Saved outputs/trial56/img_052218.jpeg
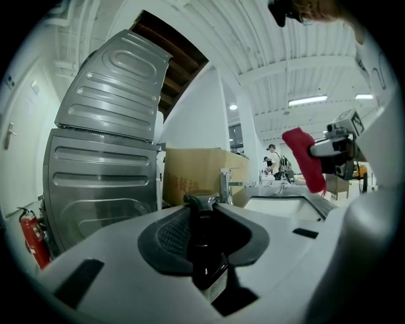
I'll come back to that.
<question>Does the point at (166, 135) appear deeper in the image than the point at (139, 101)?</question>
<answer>Yep</answer>
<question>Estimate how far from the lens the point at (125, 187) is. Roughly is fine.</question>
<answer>~34 cm</answer>
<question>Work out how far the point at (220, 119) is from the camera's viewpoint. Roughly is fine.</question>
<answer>~115 cm</answer>
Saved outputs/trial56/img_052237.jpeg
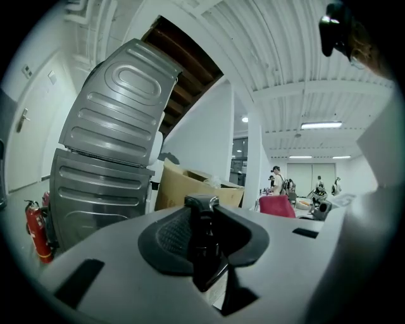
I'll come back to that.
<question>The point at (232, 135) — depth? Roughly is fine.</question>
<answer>~117 cm</answer>
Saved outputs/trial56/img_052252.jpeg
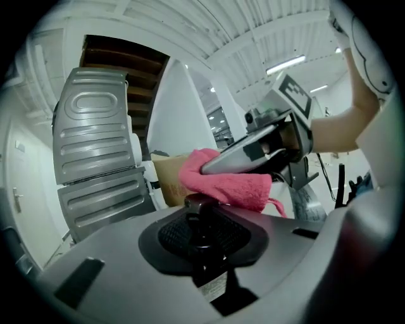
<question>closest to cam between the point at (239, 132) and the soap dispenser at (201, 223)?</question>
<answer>The soap dispenser at (201, 223)</answer>
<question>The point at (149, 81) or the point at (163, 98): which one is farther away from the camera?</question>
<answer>The point at (163, 98)</answer>
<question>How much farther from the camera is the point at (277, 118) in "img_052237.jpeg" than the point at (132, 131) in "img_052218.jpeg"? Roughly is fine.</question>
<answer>171 cm</answer>
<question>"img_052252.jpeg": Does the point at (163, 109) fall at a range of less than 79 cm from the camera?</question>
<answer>Nope</answer>
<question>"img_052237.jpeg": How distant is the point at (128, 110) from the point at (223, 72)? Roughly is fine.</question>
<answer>~145 cm</answer>
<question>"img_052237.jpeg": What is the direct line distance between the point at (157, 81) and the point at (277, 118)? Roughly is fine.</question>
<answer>~294 cm</answer>
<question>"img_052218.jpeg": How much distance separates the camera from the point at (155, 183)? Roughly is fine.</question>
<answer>~45 cm</answer>
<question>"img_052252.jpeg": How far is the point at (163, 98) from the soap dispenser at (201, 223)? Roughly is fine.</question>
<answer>~193 cm</answer>
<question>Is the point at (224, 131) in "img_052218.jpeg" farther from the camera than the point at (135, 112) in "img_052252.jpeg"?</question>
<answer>Nope</answer>
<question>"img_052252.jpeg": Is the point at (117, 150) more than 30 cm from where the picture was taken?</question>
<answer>Yep</answer>
